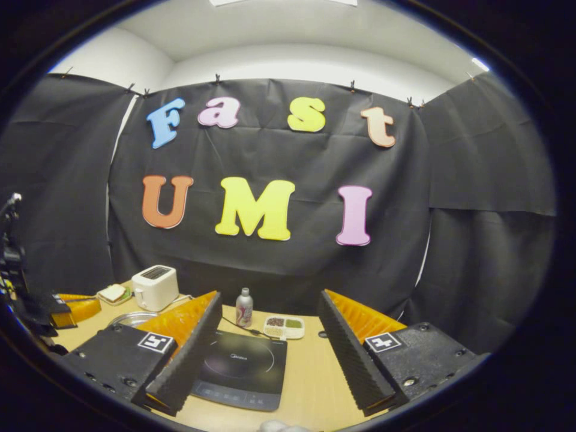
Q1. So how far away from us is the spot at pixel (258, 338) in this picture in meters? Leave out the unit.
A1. 0.548

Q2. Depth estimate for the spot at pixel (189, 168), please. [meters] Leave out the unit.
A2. 0.891

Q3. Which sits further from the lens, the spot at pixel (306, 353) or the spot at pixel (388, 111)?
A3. spot at pixel (388, 111)

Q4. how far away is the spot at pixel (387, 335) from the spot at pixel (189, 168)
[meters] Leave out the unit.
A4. 1.054

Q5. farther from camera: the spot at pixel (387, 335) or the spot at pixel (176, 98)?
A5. spot at pixel (176, 98)

